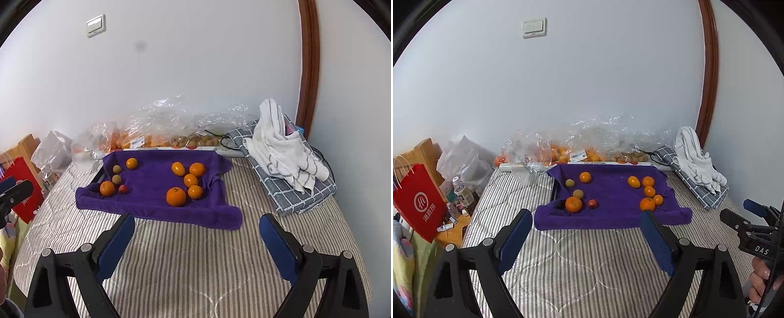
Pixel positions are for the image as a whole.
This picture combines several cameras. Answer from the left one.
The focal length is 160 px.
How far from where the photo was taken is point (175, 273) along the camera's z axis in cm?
21.7

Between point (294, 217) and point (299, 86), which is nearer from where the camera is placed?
point (294, 217)

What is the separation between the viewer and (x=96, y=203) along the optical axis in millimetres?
313

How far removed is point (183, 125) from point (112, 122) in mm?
295

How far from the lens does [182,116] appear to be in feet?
1.68

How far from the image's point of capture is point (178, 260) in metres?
0.24

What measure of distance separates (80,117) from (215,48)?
633 mm

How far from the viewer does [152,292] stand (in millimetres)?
185

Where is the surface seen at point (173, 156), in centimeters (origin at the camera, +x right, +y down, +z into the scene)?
(-6.3, -0.8, 46.1)

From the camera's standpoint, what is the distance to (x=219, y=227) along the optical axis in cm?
28.8

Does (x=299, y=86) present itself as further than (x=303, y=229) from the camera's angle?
Yes

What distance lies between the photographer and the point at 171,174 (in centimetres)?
42.3

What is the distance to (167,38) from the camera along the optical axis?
429mm

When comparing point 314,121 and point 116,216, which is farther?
point 314,121

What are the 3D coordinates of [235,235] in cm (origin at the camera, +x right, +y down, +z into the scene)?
(7.6, 14.4, 27.0)

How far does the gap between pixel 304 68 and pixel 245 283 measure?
27.18 inches

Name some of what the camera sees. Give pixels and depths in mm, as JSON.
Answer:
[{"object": "purple towel", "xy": [152, 201], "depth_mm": 349}, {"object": "small red fruit", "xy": [123, 189], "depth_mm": 361}, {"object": "white towel", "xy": [285, 149], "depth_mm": 336}]

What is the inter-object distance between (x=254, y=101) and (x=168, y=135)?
33.8 cm
